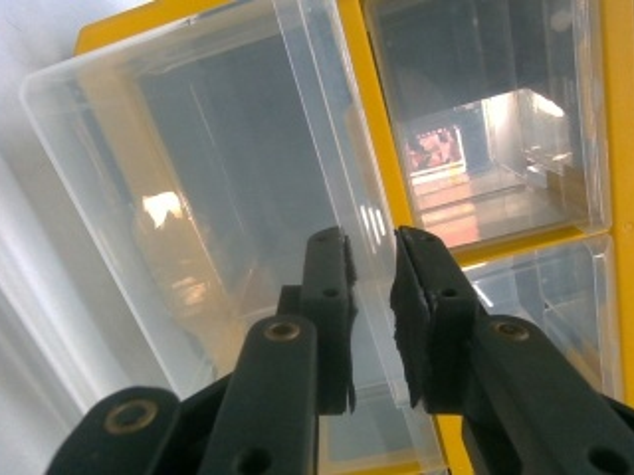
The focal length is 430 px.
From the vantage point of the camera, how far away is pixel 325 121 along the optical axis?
0.394 ft

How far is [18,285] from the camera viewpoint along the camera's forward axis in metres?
0.105

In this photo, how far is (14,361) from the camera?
0.120 m

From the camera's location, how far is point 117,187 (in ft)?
0.556

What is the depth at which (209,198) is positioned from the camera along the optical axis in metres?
0.190

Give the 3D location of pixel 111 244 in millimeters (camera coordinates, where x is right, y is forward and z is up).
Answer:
(-78, 167, -3)

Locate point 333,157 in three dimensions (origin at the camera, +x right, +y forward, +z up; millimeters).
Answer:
(5, 121, 23)

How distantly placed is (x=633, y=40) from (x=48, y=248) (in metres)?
0.209

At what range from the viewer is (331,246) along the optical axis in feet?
0.336

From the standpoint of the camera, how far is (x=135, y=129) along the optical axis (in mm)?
173

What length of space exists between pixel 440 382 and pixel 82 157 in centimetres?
14.2

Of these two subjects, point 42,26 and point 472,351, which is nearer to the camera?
point 472,351

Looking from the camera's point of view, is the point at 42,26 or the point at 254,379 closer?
the point at 254,379

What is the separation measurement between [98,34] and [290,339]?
5.93 inches

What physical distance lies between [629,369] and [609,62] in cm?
13.7

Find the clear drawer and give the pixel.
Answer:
[209,198]

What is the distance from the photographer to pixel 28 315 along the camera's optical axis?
106 mm

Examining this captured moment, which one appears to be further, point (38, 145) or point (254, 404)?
point (38, 145)
